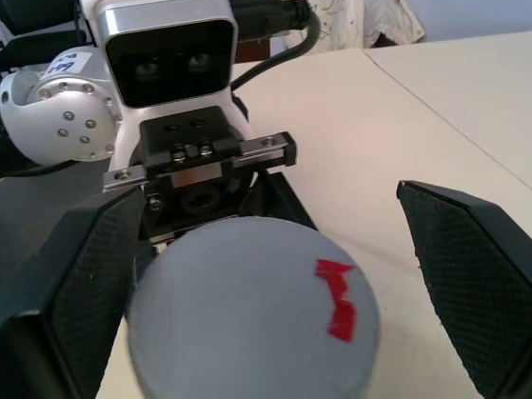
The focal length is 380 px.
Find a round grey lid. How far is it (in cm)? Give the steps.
Location: (232, 310)
Endpoints: (130, 308), (376, 308)
Apparent size = 376 - 130 = 246 px
Real size ~ 4.9 cm
Depth = focal length * real size / apparent size = 380 * 4.9 / 246 = 7.6 cm
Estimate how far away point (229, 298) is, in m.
0.07
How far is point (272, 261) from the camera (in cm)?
8.1
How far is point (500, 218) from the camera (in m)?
0.07
